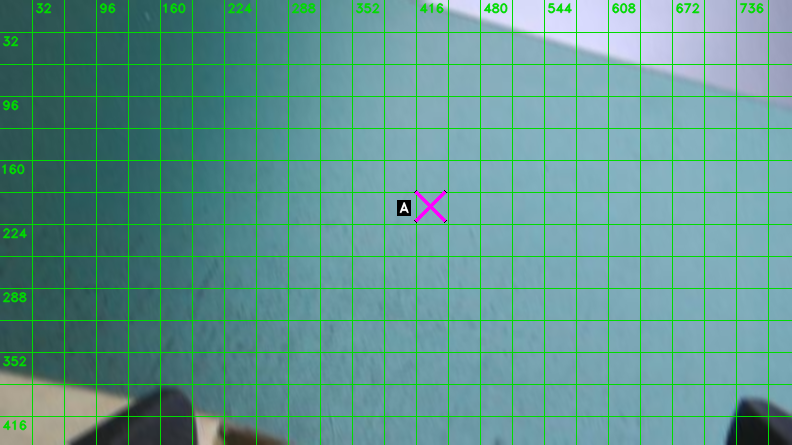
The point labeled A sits 36.7 cm from the gripper's fingertips.
